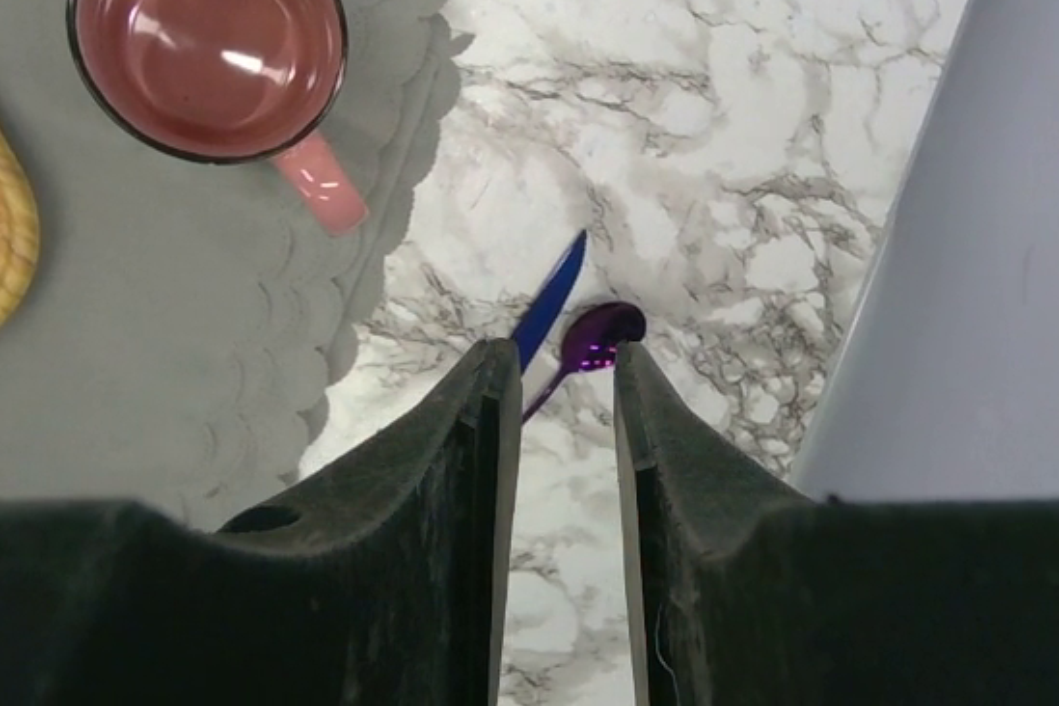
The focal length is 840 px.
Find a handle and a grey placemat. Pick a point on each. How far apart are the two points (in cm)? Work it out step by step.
Handle: pixel (309, 162), depth ≈ 30.7 cm
Grey placemat: pixel (137, 390), depth ≈ 39.3 cm
Offset across the image ≈ 14.8 cm
Depth offset = 39.3 − 30.7 = 8.6 cm
Distance = √(offset across the image² + depth offset²) = √(14.8² + 8.6²) = 17.1 cm
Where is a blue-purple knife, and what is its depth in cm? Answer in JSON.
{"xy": [546, 303], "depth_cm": 48.1}
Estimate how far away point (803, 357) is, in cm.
57.0
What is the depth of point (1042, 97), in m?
0.561
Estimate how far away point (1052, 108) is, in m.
0.553
